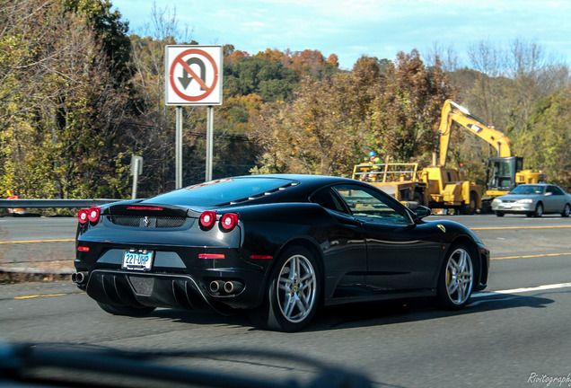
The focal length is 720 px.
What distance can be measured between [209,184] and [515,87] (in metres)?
66.6

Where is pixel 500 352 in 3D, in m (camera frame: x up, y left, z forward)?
(-1.21, -1.64, 5.45)

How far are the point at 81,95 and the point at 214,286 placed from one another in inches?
1160

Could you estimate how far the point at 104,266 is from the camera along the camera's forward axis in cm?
585

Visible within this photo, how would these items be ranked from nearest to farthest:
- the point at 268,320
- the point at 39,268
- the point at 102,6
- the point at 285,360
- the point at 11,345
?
the point at 11,345 → the point at 285,360 → the point at 268,320 → the point at 39,268 → the point at 102,6

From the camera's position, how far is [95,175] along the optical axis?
37.9 meters

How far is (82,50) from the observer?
2855cm

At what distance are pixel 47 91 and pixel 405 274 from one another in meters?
21.2

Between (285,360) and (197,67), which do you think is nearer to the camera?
(285,360)

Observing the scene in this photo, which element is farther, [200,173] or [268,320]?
[200,173]

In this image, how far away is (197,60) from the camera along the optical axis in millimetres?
9922

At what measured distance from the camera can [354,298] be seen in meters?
6.36

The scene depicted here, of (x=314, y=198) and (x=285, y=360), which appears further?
(x=314, y=198)

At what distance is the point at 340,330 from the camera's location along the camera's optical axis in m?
6.11

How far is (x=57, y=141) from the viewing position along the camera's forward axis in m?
35.2

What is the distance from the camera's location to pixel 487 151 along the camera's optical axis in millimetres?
61844

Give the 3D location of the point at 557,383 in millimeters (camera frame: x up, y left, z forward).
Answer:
(-1217, -1748, 4605)

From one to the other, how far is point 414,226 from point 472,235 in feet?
3.13

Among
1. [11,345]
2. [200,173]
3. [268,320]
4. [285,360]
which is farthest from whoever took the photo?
[200,173]

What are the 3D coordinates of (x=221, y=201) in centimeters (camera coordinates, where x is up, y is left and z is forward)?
(-6, 53, 592)

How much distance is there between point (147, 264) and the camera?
5.62 meters

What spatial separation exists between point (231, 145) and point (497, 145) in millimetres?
28237

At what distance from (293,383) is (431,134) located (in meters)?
43.1
